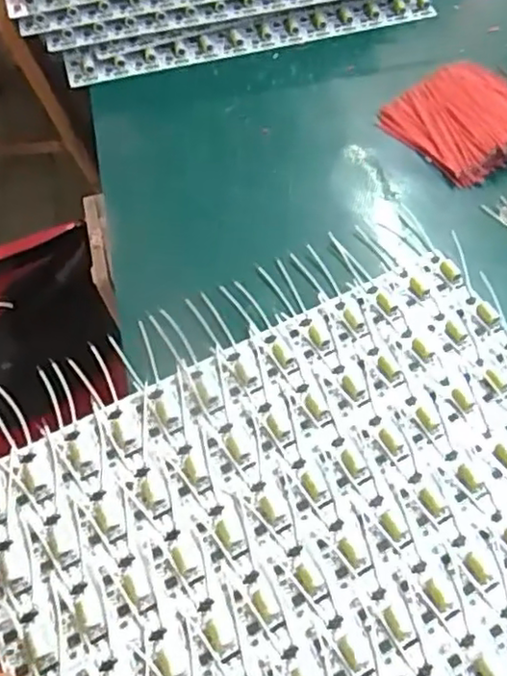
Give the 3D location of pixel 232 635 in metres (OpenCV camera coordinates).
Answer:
(-0.008, 0.128, 0.286)

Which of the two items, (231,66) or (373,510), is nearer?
(373,510)

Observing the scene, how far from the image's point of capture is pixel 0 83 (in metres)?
1.60

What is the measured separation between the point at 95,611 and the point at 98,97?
13.94 inches

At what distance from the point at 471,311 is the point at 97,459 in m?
0.22

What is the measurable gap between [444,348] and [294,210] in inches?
6.07

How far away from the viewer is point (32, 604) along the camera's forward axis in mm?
301

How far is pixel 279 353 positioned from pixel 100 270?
0.17 metres

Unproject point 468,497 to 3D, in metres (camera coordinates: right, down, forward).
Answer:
(0.104, 0.076, 0.306)

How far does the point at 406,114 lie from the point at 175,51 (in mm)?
183

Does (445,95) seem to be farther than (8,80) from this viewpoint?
No

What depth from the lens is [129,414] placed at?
1.125ft

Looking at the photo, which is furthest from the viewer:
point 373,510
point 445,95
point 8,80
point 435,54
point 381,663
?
point 8,80

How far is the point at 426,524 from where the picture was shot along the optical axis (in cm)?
30.2

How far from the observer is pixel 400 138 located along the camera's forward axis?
43.4cm

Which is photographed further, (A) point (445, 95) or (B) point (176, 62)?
(B) point (176, 62)

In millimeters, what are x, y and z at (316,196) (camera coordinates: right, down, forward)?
(45, -97, 443)

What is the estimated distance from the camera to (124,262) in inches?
18.50

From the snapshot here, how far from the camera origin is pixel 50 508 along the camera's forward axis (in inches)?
12.67

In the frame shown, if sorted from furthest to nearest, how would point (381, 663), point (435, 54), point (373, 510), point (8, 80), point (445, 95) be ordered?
1. point (8, 80)
2. point (435, 54)
3. point (445, 95)
4. point (373, 510)
5. point (381, 663)

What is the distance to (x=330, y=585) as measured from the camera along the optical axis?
29.3 centimetres

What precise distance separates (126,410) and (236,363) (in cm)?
6.1

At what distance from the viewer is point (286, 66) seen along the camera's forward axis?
0.48 m
